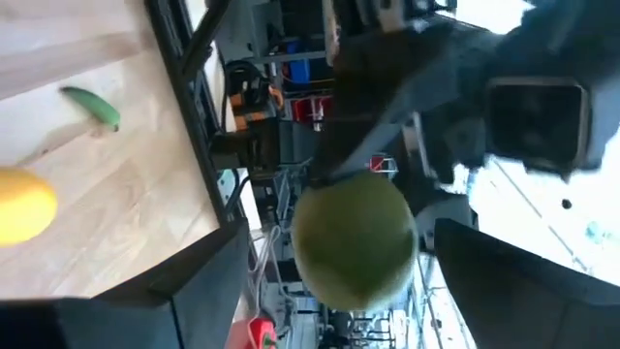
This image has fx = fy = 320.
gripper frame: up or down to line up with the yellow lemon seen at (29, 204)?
down
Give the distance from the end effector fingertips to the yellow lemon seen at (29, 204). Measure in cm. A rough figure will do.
20
